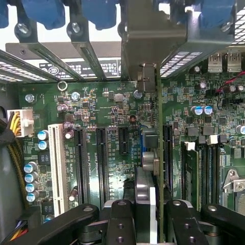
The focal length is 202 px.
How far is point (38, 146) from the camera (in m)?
0.18
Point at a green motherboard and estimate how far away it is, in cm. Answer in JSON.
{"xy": [109, 107], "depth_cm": 19.1}
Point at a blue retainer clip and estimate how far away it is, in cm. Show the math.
Position in the image: (43, 12)
Opposite edges: (26, 14), (64, 14)
Span in the image = 64 − 26 = 38 px
Real span ≈ 1.2 cm
Distance from the camera = focal length × real span ÷ span in the image = 202 × 1.2 ÷ 38 = 6.4 cm
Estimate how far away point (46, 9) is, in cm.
6.7
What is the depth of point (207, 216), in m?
0.09
